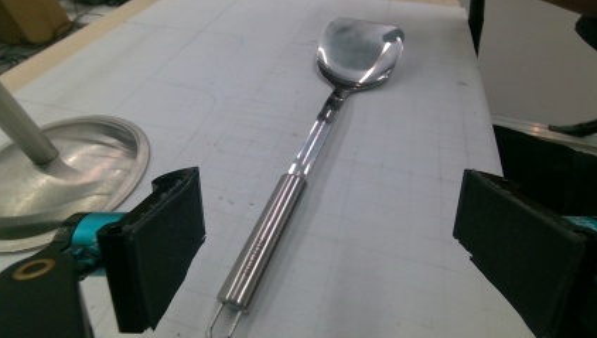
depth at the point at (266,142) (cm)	28.6
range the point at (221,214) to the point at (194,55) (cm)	25.3
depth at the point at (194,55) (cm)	39.5
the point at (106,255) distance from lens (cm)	6.2
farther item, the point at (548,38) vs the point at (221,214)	point at (548,38)
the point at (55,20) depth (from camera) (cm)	175.9
